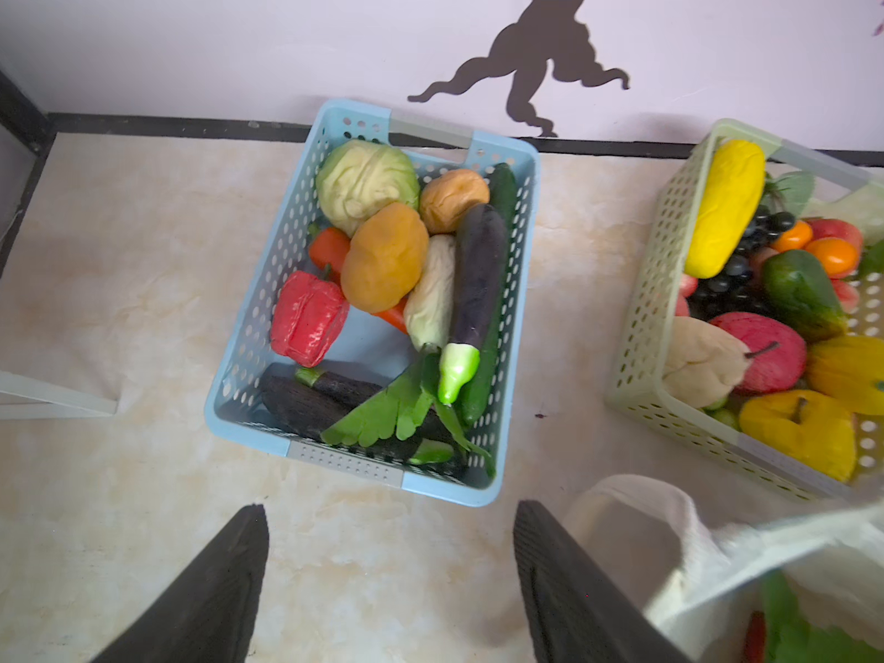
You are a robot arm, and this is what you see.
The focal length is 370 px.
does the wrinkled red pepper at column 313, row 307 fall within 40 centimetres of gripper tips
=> yes
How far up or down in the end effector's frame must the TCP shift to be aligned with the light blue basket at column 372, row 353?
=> 10.3 centimetres down
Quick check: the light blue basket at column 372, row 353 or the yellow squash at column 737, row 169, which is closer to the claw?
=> the light blue basket
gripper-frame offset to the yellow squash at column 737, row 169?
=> 31.5 centimetres to the right, 4.8 centimetres up and 28.2 centimetres forward
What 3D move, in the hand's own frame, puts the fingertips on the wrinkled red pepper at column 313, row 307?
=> 5.9 centimetres to the left, 4.6 centimetres down and 22.0 centimetres forward
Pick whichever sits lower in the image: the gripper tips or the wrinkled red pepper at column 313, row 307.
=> the gripper tips
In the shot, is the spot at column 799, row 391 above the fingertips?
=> yes
